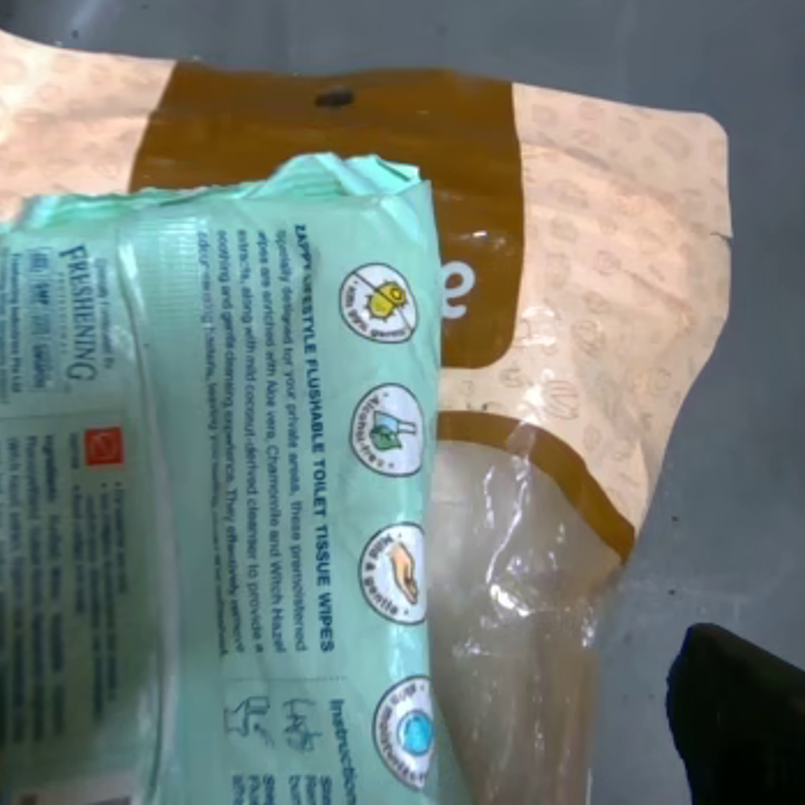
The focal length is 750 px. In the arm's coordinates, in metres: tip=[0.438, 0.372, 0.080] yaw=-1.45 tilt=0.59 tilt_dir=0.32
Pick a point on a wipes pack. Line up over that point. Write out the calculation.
Wipes pack: pixel (204, 409)
Where the gripper would land: (303, 651)
Gap right in the picture ≈ -0.014 m
Gap up in the picture ≈ 0.032 m
Picture right, in the arm's axes = (cos(yaw), sin(yaw)) = (cos(-1.45), sin(-1.45)) = (0.121, -0.993)
Picture up, in the arm's axes = (-sin(yaw), cos(yaw)) = (0.993, 0.121)
Move = gap right × picture right + gap up × picture up = -0.014 × (0.121, -0.993) + 0.032 × (0.993, 0.121) = (0.030, 0.018) m
New position = tip + move = (0.438, 0.372) + (0.030, 0.018) = (0.468, 0.390) m
Distance to move = √(0.030² + 0.018²) = 0.035 m
Lined up before the move (within 0.02 m)? 0.035 ≥ 0.02, so no
